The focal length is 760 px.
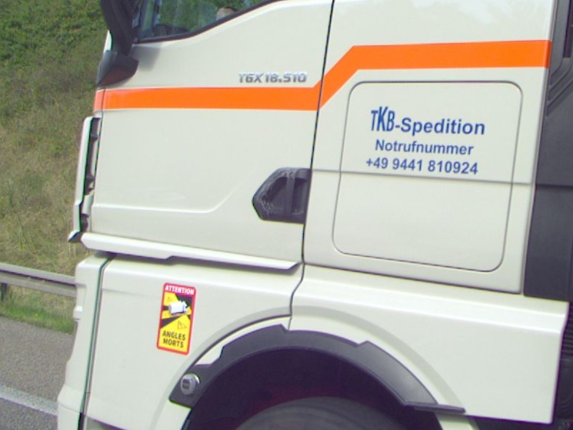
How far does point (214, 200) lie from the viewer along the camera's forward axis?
2.89 m

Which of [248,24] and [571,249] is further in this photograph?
[248,24]

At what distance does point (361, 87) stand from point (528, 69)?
0.57 metres

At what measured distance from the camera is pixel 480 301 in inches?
91.1

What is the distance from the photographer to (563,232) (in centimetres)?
219

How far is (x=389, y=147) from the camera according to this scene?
2.50 meters

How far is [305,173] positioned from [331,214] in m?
0.18

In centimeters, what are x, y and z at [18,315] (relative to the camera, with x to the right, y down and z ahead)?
(-431, 155, 1234)

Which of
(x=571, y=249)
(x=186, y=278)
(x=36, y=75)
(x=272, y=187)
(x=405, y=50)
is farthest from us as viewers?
(x=36, y=75)

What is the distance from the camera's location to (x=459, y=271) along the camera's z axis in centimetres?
234

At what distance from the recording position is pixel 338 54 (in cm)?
264

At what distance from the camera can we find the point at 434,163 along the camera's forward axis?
2422 mm

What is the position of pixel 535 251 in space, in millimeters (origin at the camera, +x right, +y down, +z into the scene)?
(748, 107, 2243)

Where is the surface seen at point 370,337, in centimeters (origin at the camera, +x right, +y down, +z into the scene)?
(28, 38, 245)

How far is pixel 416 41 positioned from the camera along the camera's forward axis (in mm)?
2499

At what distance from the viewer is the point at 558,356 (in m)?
2.13

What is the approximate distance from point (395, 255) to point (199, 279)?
81cm

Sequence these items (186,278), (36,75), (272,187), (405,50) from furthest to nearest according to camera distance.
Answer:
(36,75)
(186,278)
(272,187)
(405,50)

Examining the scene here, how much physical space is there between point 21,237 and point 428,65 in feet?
55.4

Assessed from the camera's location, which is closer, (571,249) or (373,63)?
(571,249)

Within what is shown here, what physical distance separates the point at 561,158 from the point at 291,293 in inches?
39.3

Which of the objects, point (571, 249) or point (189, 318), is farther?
point (189, 318)

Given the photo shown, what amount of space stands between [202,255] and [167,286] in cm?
21
